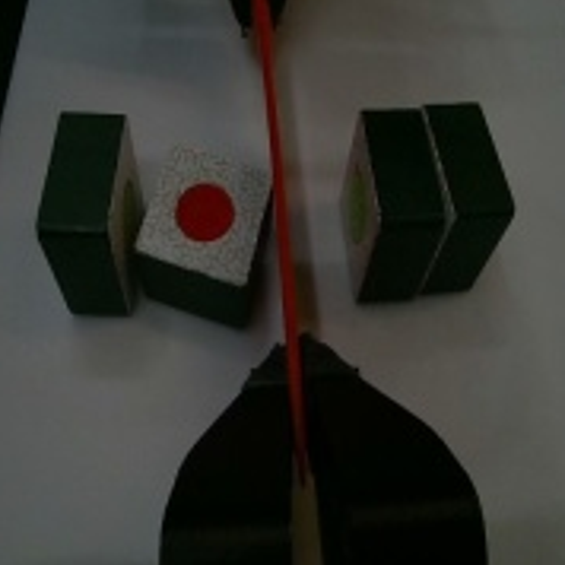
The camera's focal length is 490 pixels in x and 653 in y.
How far is the single dark green block seen at (87, 207) from where the picture was taken? (Unit: cm)
Answer: 12.6 cm
Pixel (65, 322) is how far from the single dark green block seen at (87, 207)? (Unit: cm)
Answer: 3.8 cm
camera to pixel (223, 150) distance pls
(Unit: cm)
Answer: 18.0 cm
Which is closer to where the photo was taken from, pixel (179, 131) or pixel (68, 350)?
Answer: pixel (68, 350)
